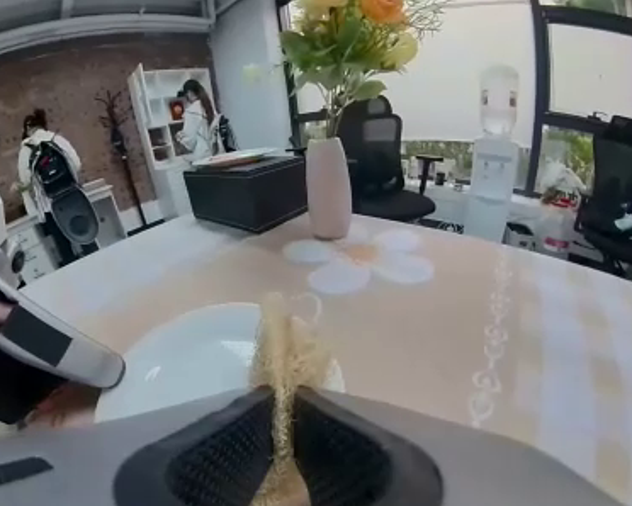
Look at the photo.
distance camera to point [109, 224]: 211 cm
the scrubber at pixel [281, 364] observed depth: 10 cm
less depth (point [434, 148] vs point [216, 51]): Point [434, 148]
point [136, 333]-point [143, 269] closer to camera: Point [136, 333]
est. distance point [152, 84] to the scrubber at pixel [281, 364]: 341 cm
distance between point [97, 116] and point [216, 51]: 175 cm
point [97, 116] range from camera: 198 cm
